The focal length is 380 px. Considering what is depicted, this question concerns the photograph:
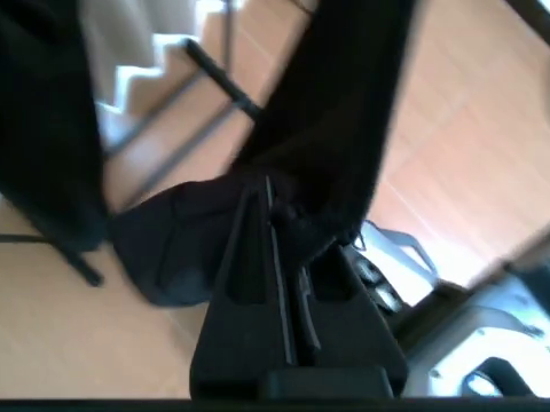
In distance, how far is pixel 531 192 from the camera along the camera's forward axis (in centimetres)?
136.9

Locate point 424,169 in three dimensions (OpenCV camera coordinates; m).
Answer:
(0.509, -0.124, 1.319)

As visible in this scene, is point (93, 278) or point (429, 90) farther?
point (429, 90)

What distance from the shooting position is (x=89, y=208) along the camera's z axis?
0.488 meters

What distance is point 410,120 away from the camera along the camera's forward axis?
1332 millimetres

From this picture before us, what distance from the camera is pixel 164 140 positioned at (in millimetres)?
1222

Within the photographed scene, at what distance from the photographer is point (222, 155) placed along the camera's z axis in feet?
4.060

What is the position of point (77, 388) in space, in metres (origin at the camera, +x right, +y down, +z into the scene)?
(-0.613, 0.568, 1.113)

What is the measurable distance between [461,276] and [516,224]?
0.907ft

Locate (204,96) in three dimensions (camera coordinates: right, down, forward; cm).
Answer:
(-23.9, -37.1, 125.6)

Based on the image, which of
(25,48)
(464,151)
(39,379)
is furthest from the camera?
(464,151)

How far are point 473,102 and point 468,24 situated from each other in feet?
0.975

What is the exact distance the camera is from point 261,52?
1.295 metres

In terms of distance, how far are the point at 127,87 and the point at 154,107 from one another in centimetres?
11.1

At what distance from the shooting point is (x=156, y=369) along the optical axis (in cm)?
115.3

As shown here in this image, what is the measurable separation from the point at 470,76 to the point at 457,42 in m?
0.131

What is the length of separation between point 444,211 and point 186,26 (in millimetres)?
1050

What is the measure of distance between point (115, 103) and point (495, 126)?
1319 millimetres

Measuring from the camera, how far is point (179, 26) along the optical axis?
1.174 metres

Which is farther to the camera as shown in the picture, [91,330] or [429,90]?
[429,90]

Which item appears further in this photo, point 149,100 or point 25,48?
point 149,100

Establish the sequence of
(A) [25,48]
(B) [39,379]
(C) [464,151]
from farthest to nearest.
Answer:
1. (C) [464,151]
2. (B) [39,379]
3. (A) [25,48]

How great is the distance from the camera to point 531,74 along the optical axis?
1.423 m
